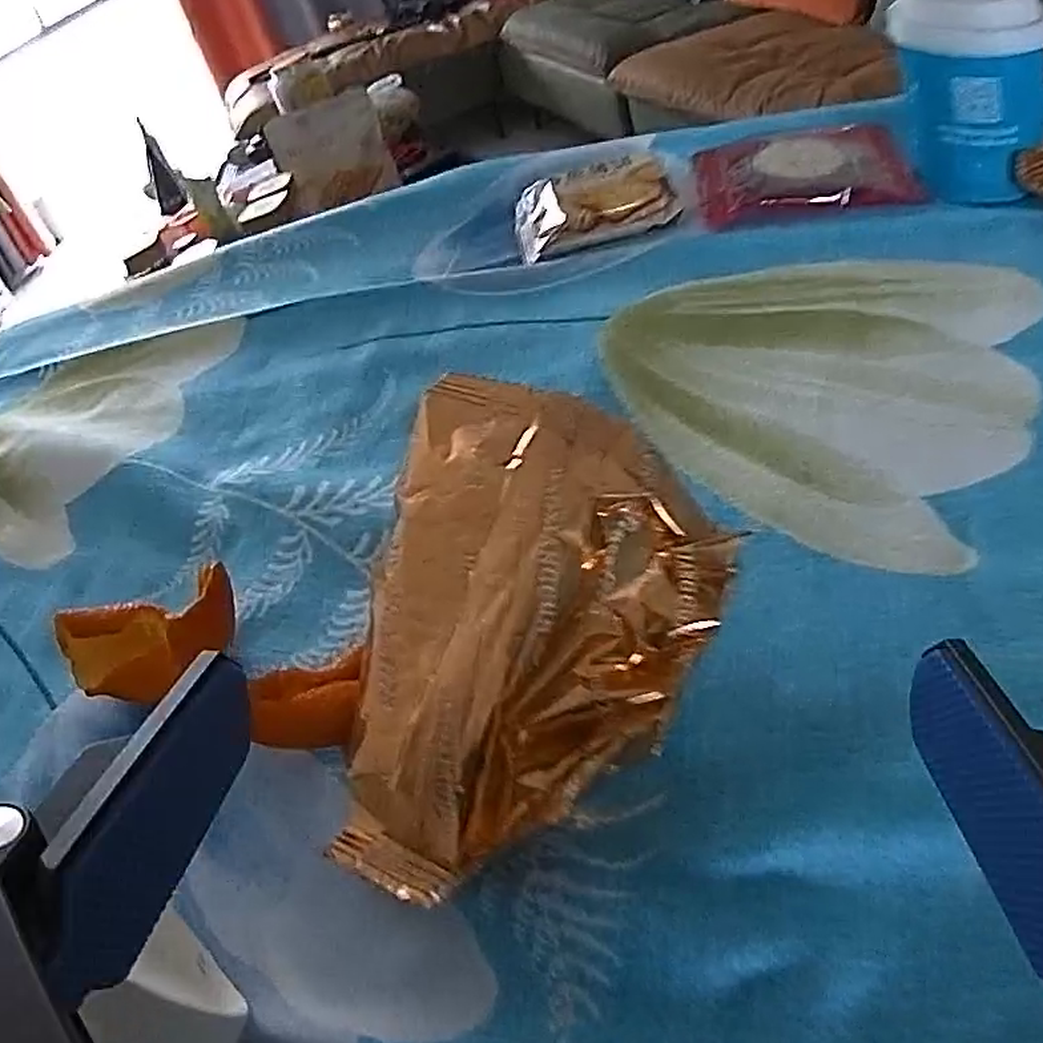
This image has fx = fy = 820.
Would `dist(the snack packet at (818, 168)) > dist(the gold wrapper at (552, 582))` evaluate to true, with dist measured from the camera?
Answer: yes
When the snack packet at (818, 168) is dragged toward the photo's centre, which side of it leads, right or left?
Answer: left
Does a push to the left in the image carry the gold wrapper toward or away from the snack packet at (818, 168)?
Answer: away from
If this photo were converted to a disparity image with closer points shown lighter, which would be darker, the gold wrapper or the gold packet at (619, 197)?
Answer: the gold packet
